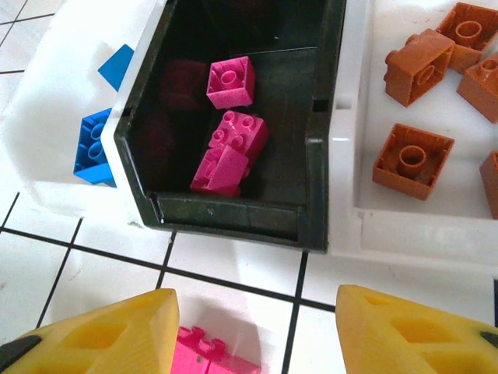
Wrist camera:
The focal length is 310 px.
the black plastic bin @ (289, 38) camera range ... 24 centimeters
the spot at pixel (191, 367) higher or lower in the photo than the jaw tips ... lower
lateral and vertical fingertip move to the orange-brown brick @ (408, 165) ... 8 centimeters to the right; 1 centimeter up
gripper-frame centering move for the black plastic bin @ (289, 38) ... 3 centimeters to the right; 7 centimeters up
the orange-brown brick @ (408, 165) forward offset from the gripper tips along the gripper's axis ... 9 centimeters
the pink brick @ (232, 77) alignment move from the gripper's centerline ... 2 centimeters to the left; 4 centimeters up
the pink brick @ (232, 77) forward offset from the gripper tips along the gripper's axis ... 19 centimeters
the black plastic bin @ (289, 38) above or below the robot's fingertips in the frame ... above
